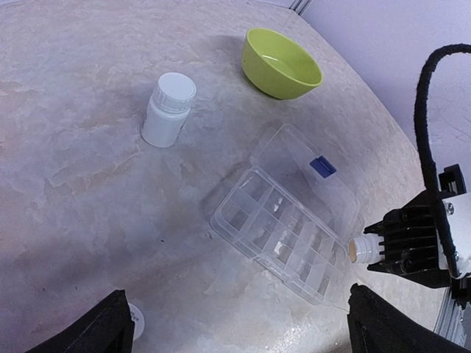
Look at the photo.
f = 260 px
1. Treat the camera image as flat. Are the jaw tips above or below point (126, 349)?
The jaw tips appear above point (126, 349) in the camera image.
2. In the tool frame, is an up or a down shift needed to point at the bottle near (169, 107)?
Shift up.
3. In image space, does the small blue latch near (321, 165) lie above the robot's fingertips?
Yes.
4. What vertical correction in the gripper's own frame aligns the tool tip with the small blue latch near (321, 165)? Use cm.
Move the gripper 2.3 cm down.
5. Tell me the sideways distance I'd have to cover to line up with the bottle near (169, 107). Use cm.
That's 4.7 cm left.
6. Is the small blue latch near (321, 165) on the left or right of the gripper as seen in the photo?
The small blue latch near (321, 165)? right.
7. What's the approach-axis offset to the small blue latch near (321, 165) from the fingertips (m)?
About 0.193 m along the axis.
